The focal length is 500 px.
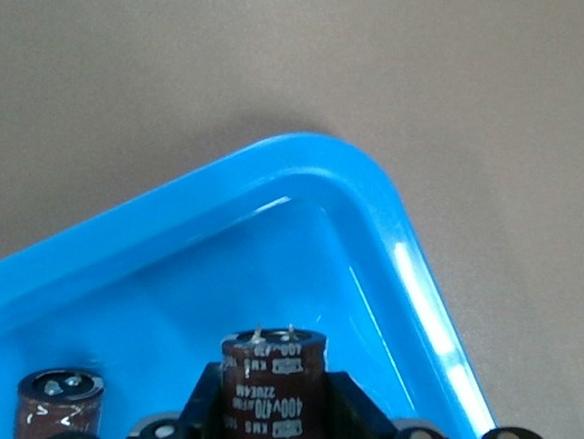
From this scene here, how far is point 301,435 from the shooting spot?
0.13 meters

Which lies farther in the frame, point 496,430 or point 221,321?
point 221,321

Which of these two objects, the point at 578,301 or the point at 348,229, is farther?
the point at 578,301

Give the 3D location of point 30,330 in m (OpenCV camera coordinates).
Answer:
(-0.100, 0.043, 0.196)

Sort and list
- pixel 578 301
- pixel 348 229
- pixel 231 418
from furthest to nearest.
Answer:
pixel 578 301 → pixel 348 229 → pixel 231 418

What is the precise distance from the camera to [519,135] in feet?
0.65

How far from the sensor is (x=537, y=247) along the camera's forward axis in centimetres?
20.1

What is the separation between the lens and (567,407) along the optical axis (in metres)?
0.21

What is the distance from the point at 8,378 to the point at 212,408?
0.359ft

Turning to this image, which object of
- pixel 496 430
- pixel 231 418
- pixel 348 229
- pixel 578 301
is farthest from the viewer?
pixel 578 301

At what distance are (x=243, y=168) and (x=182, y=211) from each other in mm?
24

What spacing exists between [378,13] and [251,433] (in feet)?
0.50

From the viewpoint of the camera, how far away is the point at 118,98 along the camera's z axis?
19.2 cm

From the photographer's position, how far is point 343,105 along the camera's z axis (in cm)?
19.4

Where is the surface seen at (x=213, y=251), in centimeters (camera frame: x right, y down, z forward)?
(-3.0, 1.2, 19.5)

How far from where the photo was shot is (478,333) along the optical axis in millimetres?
205

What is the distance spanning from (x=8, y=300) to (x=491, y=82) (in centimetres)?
19.0

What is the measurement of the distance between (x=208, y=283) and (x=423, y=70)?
11.7 centimetres

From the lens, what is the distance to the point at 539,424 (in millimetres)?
210

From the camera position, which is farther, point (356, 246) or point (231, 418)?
point (356, 246)

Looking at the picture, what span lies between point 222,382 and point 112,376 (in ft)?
0.26

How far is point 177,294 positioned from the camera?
0.20 metres

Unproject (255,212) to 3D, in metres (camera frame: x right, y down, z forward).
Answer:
(-0.014, -0.003, 0.193)
